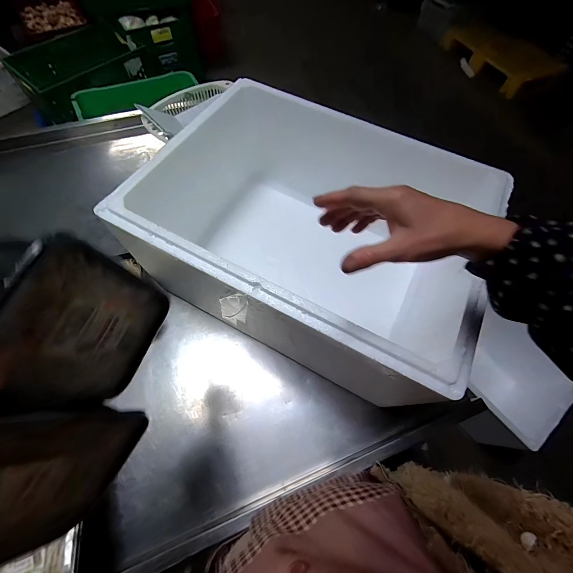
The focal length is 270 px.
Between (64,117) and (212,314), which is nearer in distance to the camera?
(212,314)

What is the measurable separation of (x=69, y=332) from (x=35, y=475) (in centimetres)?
10.3

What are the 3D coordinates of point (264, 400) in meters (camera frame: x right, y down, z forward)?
(-0.045, 0.228, 0.546)

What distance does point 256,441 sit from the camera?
0.52 metres

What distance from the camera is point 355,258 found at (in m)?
0.25

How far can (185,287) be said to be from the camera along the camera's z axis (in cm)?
61.2

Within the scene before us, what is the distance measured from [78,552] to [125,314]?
0.38m

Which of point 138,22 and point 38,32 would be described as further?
point 38,32

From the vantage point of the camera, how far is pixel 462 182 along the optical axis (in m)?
0.49

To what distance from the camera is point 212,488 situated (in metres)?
0.47

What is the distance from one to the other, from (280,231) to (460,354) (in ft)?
1.64

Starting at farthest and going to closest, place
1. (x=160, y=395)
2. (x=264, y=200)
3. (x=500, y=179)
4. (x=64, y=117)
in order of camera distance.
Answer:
(x=64, y=117), (x=264, y=200), (x=160, y=395), (x=500, y=179)

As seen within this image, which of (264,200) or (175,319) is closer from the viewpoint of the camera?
(175,319)

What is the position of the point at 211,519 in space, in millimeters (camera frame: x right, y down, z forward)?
(-123, 383, 450)

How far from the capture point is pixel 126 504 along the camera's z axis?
1.434 feet

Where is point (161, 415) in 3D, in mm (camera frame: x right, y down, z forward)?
(-238, 245, 520)

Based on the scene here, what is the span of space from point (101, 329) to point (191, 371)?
355 mm

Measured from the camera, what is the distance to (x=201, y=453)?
1.647 ft

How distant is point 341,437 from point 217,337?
31.9cm

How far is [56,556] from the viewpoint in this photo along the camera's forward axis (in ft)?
1.20

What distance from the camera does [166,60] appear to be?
1591 mm

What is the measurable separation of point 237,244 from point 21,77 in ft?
5.14

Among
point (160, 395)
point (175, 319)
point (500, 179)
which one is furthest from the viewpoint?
point (175, 319)
